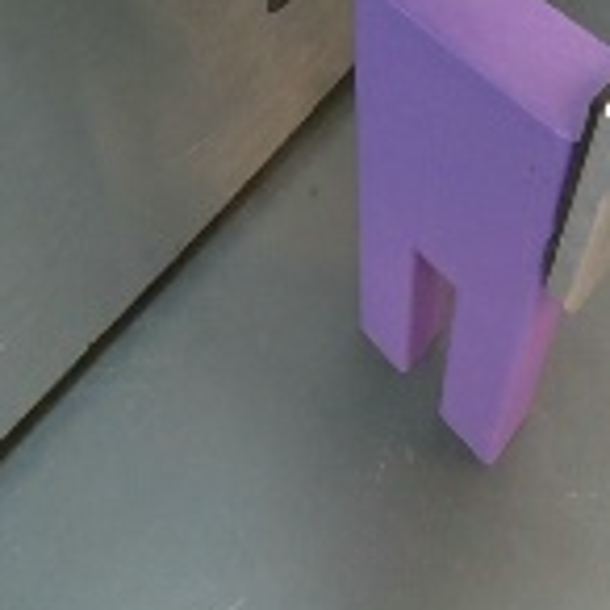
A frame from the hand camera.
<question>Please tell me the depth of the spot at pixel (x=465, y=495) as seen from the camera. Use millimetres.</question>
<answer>183 mm</answer>
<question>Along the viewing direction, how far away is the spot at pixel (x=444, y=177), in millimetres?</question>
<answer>142 mm</answer>
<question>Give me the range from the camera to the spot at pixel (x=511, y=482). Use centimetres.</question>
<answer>18.3 cm</answer>
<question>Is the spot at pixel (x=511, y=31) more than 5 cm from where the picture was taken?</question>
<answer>Yes</answer>
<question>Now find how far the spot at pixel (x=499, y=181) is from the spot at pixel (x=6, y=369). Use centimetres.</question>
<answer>14.2 cm</answer>
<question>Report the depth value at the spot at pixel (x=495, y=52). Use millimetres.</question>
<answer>118 mm</answer>
